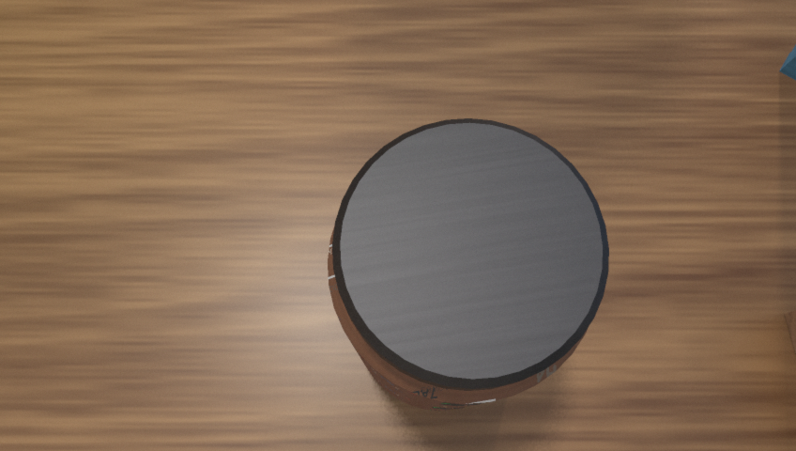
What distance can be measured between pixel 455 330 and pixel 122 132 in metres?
0.23

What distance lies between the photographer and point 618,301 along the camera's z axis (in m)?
0.31

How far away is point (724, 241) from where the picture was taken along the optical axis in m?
0.32

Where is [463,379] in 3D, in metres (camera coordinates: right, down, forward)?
(0.014, 0.033, 0.160)

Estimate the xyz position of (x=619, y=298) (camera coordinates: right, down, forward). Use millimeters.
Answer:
(93, 31, 311)

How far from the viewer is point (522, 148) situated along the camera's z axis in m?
0.17

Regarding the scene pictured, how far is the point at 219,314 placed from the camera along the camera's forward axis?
1.014 feet

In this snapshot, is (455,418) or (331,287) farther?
(455,418)

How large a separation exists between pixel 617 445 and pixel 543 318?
6.23 inches

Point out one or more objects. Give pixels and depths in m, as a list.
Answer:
- jar [466,263]: 0.166 m

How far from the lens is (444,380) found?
0.16m

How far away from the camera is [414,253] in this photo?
0.17 meters

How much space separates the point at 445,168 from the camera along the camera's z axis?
0.17 metres

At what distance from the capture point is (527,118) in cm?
33.1

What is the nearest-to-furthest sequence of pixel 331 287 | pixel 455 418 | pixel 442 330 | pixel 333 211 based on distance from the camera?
pixel 442 330 → pixel 331 287 → pixel 455 418 → pixel 333 211

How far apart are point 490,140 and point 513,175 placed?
10 mm

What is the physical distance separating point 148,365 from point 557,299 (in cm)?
20.0

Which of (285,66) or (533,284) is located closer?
(533,284)
